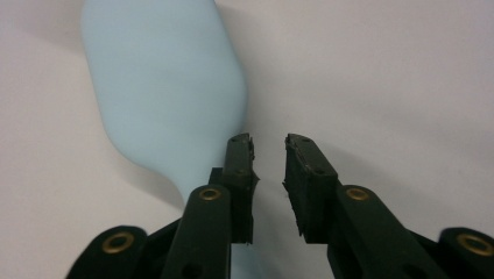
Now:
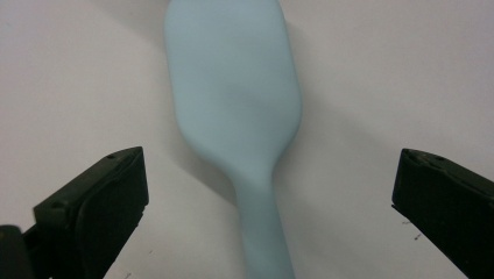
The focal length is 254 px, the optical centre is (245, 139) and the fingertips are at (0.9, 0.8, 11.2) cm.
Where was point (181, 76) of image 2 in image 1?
[102, 76]
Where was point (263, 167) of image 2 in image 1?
[206, 161]
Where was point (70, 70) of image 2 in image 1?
[4, 102]
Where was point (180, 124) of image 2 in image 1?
[108, 132]
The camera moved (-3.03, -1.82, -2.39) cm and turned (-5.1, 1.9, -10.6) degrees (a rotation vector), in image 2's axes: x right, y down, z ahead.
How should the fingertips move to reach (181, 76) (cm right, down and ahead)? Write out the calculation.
Match in image 1: (102, 76)
Lens distortion: small
Corrected for the turn = (102, 76) rotated by (5.1, -1.9, 10.6) degrees = (103, 22)
Shift in x = 103 - 181 = -78 px
Pixels from centre = 103 - 245 = -142 px
Depth = (focal length * move right - pixels from centre * move ahead) / shift = (254 * (-3.03) - (-142) * (-2.39)) / (-78) = (-769.62 - 339.38) / (-78) = -1109 / (-78) = 14.2 cm
Right of the camera = (x - centre x) * depth / focal length = (181 - 245) * 14.2 / 254 = -3.6 cm
Down from the camera = (y - centre y) * depth / focal length = (76 - 139) * 14.2 / 254 = -3.5 cm
Offset = (right, down, depth) - fingertips = (-3.6, -3.5, 14.2) - (0.9, 0.8, 11.2) = (-4.5, -4.3, 3.0) cm
Would closing now pinch that exact spot? no
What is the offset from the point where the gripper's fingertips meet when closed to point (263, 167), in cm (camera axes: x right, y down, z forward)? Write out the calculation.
Match in image 1: (206, 161)
Lens distortion: small
Corrected for the turn = (206, 161) rotated by (5.1, -1.9, 10.6) degrees = (196, 130)
Shift in x = 196 - 263 = -67 px
Pixels from centre = 196 - 245 = -49 px
Depth = (focal length * move right - pixels from centre * move ahead) / shift = (254 * (-3.03) - (-49) * (-2.39)) / (-67) = (-769.62 - 117.11) / (-67) = -886.73 / (-67) = 13.2 cm
Right of the camera = (x - centre x) * depth / focal length = (263 - 245) * 13.2 / 254 = 0.9 cm
Down from the camera = (y - centre y) * depth / focal length = (167 - 139) * 13.2 / 254 = 1.5 cm
Offset = (right, down, depth) - fingertips = (0.9, 1.5, 13.2) - (0.9, 0.8, 11.2) = (0.0, 0.7, 2.0) cm
Would closing now pinch that exact spot? no
